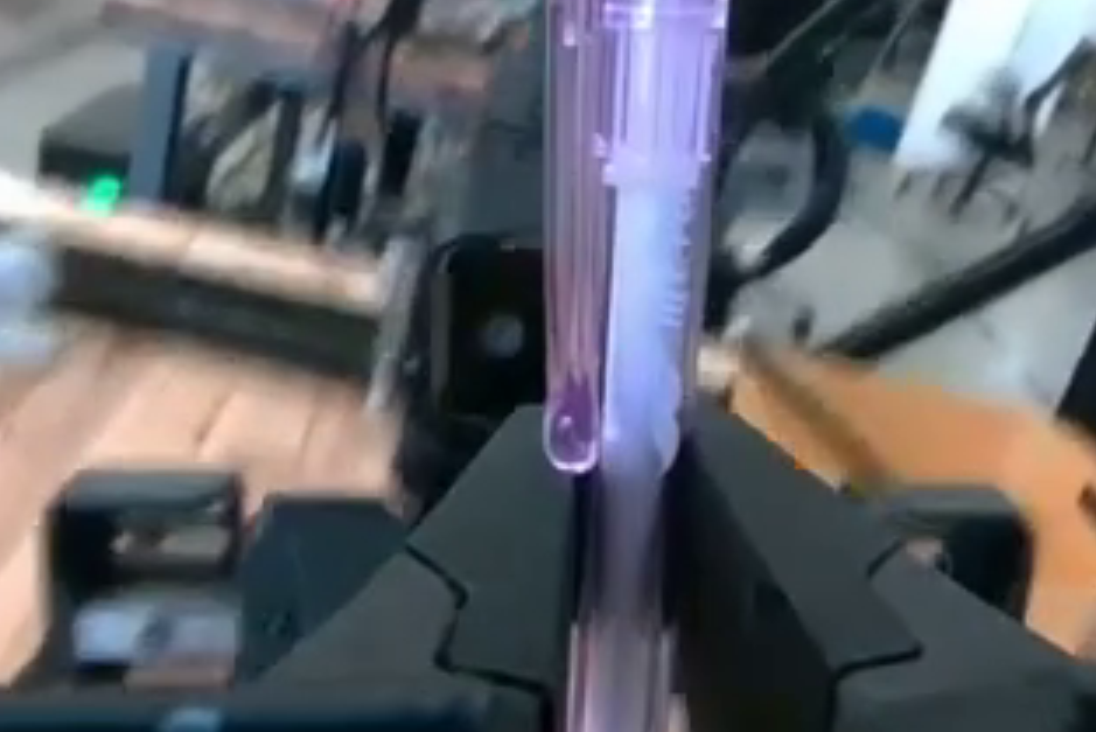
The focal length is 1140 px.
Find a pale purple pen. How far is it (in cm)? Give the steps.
Position in the image: (635, 99)
Edge pixels: (551, 299), (698, 309)
Span in pixels = √((698 − 551)² + (309 − 299)²) = 147 px
Real span ≈ 1.2 cm
Depth = focal length × real span ÷ span in pixels = 1140 × 1.2 ÷ 147 = 9.3 cm
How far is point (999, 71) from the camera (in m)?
4.400
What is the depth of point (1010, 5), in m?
4.303
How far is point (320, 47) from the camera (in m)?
1.638
